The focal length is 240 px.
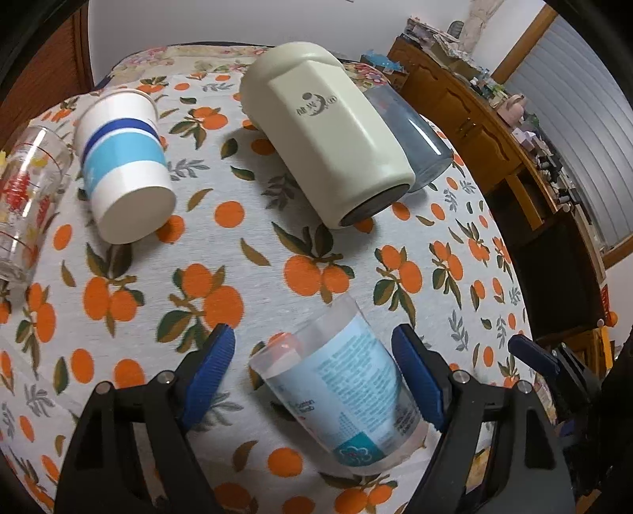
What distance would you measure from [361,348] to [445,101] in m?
1.723

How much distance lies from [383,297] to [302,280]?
0.197 feet

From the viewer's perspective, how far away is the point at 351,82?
0.134 meters

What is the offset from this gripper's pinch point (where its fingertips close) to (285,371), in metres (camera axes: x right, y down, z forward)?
(-0.011, 0.007, -0.044)

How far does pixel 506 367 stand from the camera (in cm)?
18.5

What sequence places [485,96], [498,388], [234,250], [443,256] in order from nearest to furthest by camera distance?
1. [498,388]
2. [234,250]
3. [443,256]
4. [485,96]

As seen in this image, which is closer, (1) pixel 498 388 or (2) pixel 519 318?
(1) pixel 498 388

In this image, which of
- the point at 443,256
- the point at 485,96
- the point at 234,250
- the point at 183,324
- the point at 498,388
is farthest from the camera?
the point at 485,96

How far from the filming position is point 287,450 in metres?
0.107

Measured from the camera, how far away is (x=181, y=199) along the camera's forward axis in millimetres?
146

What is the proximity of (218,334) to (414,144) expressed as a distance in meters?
0.202

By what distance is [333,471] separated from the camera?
0.108 metres

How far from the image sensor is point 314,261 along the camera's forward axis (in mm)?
161

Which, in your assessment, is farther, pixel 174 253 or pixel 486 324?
pixel 486 324

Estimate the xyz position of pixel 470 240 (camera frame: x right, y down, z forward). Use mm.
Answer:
(177, -25, 235)

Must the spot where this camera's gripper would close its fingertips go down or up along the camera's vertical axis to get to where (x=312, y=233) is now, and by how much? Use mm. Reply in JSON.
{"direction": "up", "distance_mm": 55}

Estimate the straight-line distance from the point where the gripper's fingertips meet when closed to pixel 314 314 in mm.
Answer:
16

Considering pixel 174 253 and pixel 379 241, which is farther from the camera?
pixel 379 241

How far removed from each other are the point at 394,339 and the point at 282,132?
139 millimetres

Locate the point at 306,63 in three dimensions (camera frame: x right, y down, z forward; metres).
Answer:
(-0.005, -0.134, 0.123)

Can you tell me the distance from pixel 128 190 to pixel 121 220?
0.021 meters

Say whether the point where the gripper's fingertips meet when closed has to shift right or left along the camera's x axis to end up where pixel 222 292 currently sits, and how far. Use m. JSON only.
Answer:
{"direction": "left", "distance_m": 0.053}

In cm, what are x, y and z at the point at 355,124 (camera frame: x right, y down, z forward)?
(2.3, -7.8, 12.0)

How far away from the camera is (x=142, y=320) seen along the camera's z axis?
0.110 meters

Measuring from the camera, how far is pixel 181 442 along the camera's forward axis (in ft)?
0.147

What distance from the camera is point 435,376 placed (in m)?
0.073

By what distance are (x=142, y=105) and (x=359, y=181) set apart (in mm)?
148
